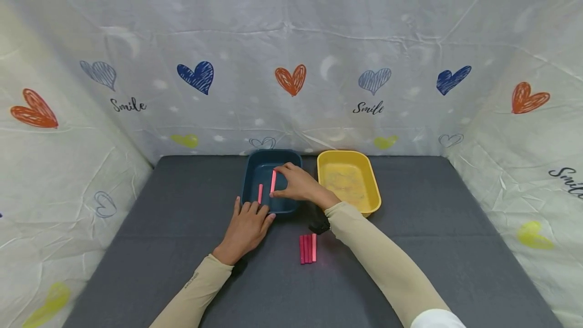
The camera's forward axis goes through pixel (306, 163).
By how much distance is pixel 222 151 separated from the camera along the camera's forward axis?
28.75 inches

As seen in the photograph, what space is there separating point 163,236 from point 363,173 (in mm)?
578

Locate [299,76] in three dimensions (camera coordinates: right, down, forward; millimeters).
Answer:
(-16, -225, 524)

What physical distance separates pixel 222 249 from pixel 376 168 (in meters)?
0.546

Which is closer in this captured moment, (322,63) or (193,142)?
(322,63)

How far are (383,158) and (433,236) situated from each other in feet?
1.041

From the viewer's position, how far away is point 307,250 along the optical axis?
54.6 cm

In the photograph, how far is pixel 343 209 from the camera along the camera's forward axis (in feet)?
1.474

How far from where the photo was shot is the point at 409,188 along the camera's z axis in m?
0.705

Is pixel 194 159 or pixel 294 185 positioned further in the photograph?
pixel 194 159

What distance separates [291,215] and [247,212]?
118 mm

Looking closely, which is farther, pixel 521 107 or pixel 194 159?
pixel 194 159

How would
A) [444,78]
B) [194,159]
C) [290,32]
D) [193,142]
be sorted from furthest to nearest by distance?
1. [194,159]
2. [193,142]
3. [444,78]
4. [290,32]

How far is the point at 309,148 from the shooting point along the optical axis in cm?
71.9

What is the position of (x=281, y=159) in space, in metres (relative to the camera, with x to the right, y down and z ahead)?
(-0.081, -0.016, 0.716)

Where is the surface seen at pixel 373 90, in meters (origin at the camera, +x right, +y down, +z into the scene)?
(0.167, -0.204, 0.564)

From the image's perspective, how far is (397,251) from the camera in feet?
1.322

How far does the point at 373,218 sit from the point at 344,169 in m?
0.193

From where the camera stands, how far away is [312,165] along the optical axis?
732 millimetres

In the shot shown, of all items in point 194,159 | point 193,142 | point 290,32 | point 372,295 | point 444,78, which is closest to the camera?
point 290,32

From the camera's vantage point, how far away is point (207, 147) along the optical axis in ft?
2.324

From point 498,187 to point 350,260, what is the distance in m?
0.475

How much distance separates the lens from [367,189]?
0.675 m
